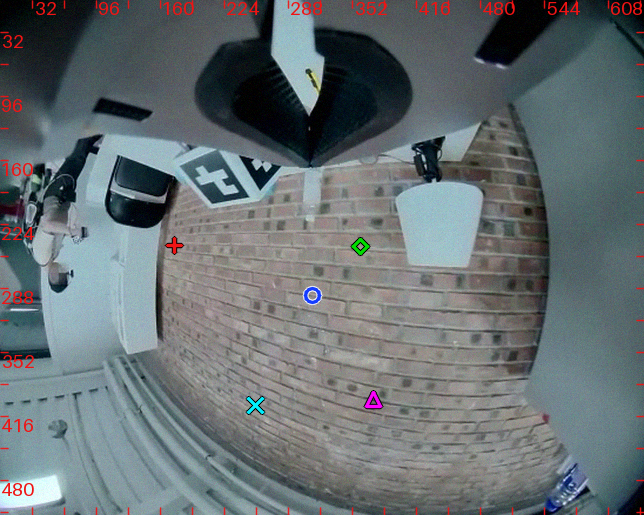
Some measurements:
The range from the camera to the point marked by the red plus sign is 1054 mm.
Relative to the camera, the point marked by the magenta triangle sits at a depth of 530 mm.
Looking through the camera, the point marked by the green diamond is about 599 mm away.
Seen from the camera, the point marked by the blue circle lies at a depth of 649 mm.
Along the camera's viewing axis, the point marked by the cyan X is 708 mm out.
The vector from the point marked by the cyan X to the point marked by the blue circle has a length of 671 mm.
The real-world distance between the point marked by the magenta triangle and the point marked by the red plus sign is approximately 1480 mm.
